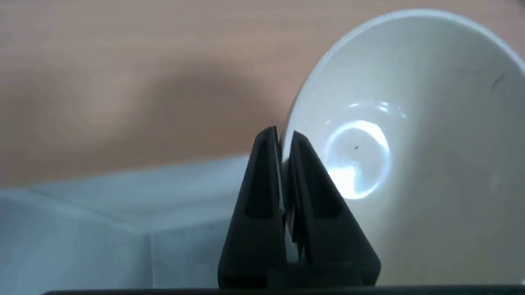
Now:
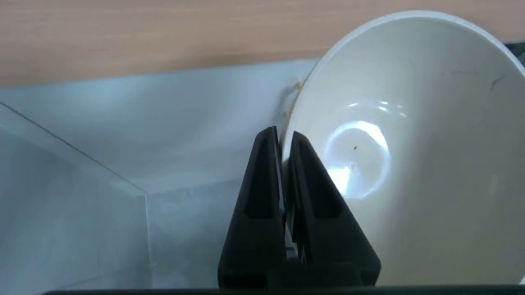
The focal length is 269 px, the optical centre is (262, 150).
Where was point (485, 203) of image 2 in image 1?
out of view
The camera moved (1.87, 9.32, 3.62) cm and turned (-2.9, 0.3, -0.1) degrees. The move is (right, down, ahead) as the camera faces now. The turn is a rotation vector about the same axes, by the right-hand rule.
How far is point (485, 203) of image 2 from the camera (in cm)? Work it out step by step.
In image 1: out of view, so can't triangulate
Estimated depth: about 15.4 cm
